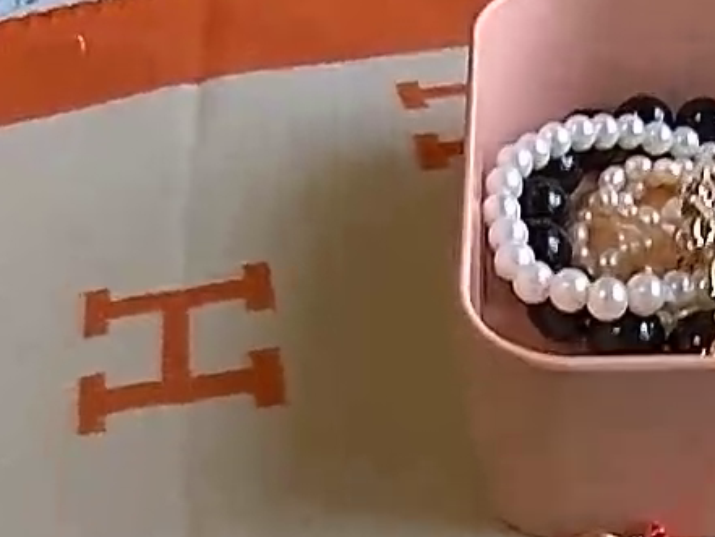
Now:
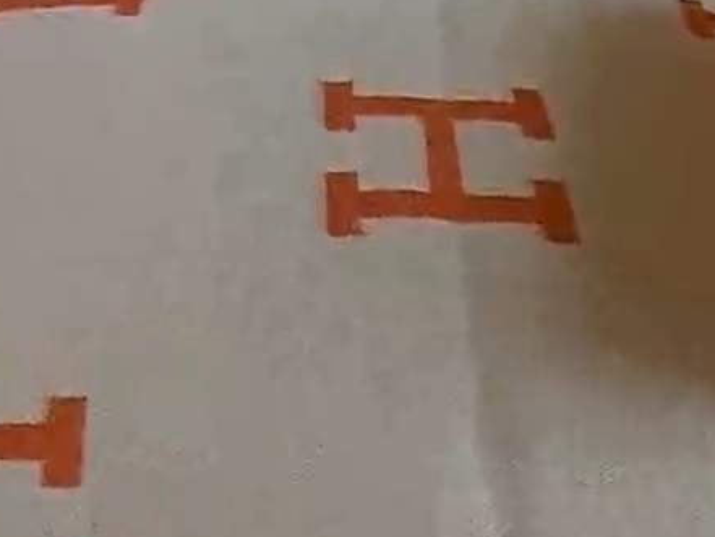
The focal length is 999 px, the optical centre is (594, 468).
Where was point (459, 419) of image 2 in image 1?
out of view
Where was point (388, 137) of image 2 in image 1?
[132, 334]
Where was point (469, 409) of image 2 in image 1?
out of view
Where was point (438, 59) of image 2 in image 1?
[183, 249]
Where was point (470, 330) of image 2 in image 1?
[184, 501]
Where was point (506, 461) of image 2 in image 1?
out of view
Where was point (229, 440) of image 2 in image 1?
out of view
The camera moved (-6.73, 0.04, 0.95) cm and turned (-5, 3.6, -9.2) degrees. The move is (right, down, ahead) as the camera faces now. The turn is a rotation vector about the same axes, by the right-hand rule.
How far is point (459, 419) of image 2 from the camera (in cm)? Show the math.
Match in image 1: out of view, so can't triangulate
Estimated depth ≈ 15.4 cm
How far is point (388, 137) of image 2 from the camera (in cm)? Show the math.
Match in image 1: (132, 334)
Lens distortion: too large to triangulate
Estimated depth ≈ 18.3 cm
